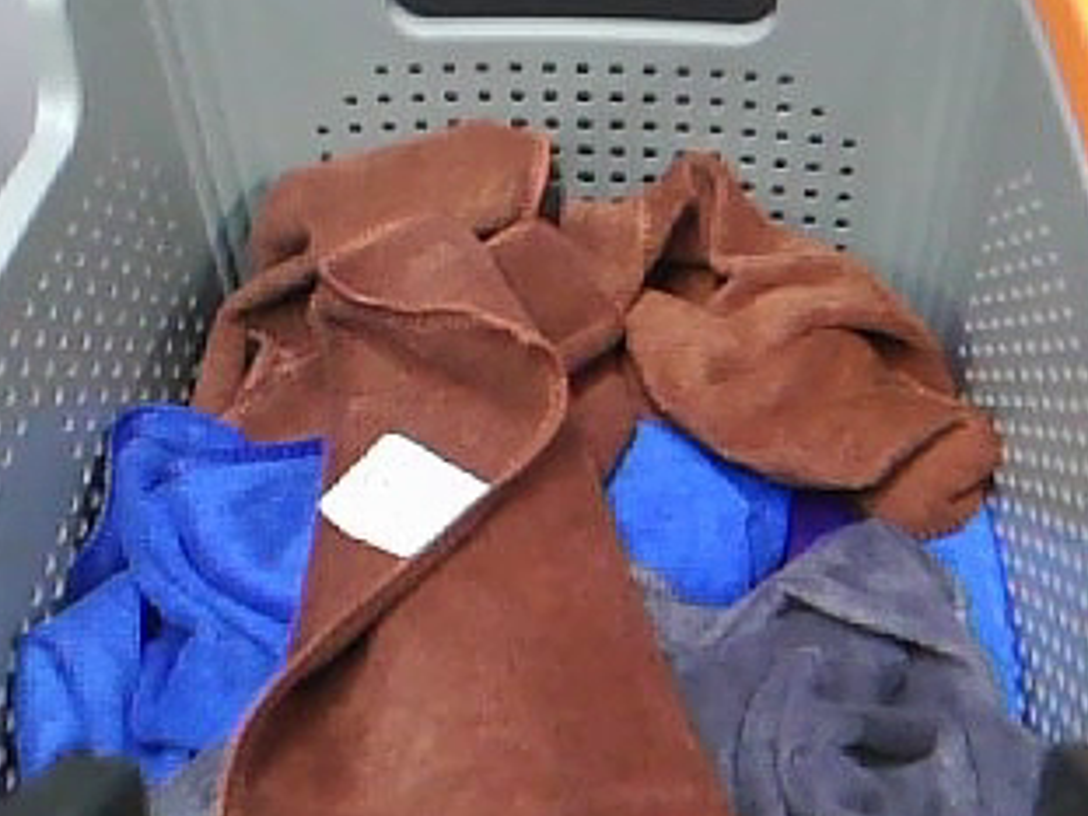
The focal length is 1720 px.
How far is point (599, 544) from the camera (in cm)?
41.4
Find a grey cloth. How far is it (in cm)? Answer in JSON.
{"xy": [890, 782], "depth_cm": 39.2}
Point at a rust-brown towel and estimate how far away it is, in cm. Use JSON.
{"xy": [502, 705], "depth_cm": 37.2}
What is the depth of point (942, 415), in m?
0.48
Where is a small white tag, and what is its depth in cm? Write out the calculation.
Pixel: (404, 499)
Opposite edges: (359, 542), (440, 460)
Size in pixels = √((440 - 359)² + (542 - 460)²) = 115 px
Real size ≈ 2.8 cm
Distance = focal length · real size / size in pixels = 1720 · 2.8 / 115 = 41.9 cm
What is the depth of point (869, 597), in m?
0.44
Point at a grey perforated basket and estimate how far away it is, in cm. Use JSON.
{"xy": [166, 40], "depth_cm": 49.1}
